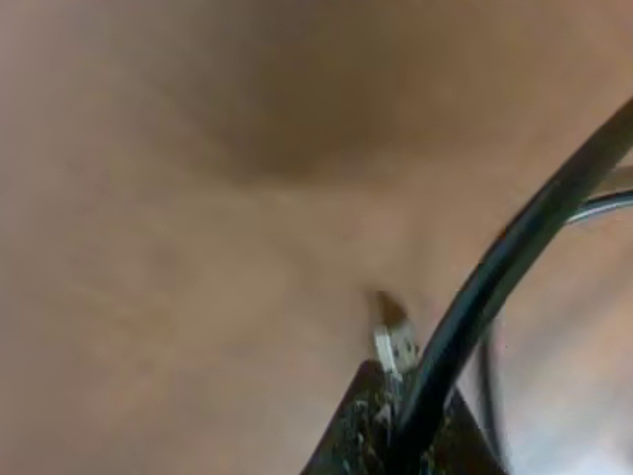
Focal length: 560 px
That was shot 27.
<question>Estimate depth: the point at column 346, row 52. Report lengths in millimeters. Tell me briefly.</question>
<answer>Roughly 157 millimetres.</answer>
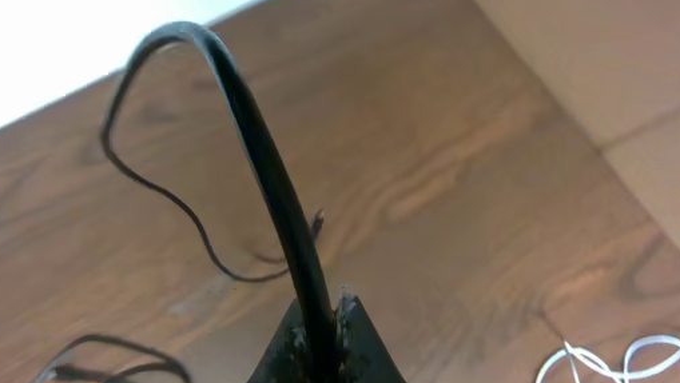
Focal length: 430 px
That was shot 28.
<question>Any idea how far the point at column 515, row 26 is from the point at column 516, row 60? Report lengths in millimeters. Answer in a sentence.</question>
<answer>It comes to 45 millimetres.</answer>
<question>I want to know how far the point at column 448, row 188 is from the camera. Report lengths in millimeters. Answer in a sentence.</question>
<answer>That's 537 millimetres.</answer>
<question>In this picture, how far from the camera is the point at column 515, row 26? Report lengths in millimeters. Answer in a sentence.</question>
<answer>It's roughly 577 millimetres from the lens.</answer>
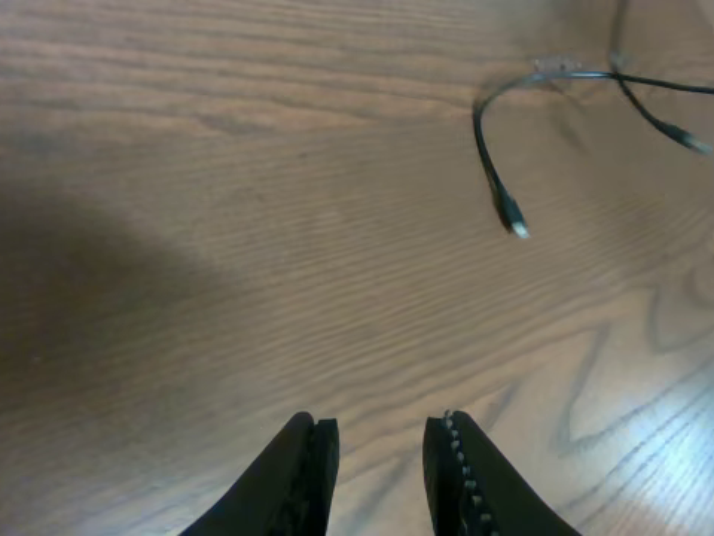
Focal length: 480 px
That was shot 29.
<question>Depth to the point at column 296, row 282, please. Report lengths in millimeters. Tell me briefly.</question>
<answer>Approximately 240 millimetres.</answer>
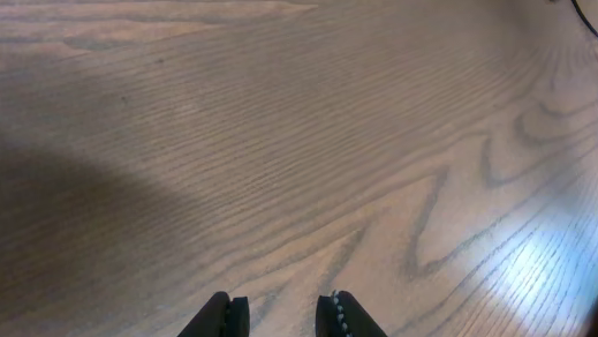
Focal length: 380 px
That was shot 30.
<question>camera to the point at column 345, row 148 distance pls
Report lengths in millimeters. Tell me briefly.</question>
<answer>Depth: 290 millimetres.</answer>
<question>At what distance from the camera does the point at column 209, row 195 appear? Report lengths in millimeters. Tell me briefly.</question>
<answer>About 225 millimetres.</answer>
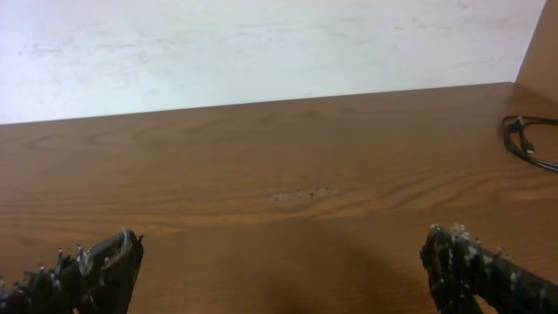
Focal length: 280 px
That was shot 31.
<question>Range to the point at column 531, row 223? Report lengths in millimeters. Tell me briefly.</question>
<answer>Roughly 303 millimetres.</answer>
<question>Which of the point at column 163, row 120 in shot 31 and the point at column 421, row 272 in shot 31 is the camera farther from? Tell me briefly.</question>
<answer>Probably the point at column 163, row 120 in shot 31.</answer>
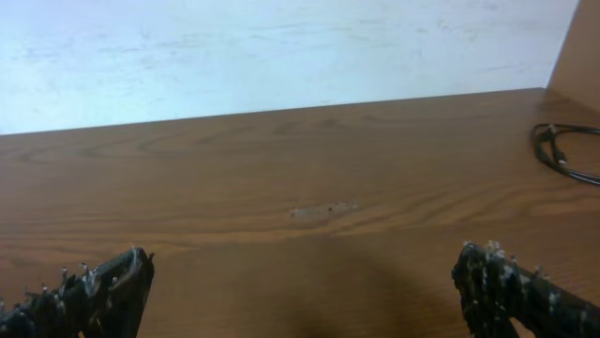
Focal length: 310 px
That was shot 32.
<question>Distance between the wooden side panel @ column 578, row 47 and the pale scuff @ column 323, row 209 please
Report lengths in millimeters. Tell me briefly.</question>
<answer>Just about 588 millimetres.</answer>
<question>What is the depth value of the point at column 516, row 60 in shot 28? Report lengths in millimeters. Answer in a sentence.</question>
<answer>I'd estimate 592 millimetres.</answer>
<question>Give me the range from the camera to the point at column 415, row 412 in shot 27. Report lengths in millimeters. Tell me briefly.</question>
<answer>Roughly 73 millimetres from the viewpoint.</answer>
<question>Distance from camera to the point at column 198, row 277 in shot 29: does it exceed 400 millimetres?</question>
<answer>no</answer>
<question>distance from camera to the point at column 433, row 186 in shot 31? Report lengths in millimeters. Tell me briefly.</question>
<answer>Depth: 361 millimetres.</answer>
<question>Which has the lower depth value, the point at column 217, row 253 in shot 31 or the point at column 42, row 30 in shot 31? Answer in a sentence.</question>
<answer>The nearer one is the point at column 217, row 253 in shot 31.</answer>
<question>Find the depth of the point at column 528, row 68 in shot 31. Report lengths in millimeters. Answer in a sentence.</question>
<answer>It's about 589 millimetres away.</answer>
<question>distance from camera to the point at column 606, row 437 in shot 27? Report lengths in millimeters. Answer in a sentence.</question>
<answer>I'd estimate 151 millimetres.</answer>
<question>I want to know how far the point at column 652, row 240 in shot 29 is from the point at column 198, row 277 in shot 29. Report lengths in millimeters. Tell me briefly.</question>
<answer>Looks like 388 millimetres.</answer>
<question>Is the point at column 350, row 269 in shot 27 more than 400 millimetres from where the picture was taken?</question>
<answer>no</answer>
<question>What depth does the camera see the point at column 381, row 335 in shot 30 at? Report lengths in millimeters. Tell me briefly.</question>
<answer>Roughly 72 millimetres from the viewpoint.</answer>
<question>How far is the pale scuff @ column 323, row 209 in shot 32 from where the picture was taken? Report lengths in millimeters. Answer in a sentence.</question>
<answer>It's roughly 365 millimetres from the lens.</answer>
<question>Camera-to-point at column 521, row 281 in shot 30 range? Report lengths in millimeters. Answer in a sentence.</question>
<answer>It's roughly 325 millimetres from the lens.</answer>
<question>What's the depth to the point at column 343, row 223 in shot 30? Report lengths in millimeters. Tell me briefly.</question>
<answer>About 262 millimetres from the camera.</answer>
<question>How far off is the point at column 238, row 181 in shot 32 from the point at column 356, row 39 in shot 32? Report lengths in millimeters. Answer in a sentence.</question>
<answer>I'd say 342 millimetres.</answer>
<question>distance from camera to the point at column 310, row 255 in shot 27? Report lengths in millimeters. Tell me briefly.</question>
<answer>Around 163 millimetres.</answer>
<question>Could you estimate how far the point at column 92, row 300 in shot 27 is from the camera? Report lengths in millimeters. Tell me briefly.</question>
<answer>Roughly 176 millimetres.</answer>
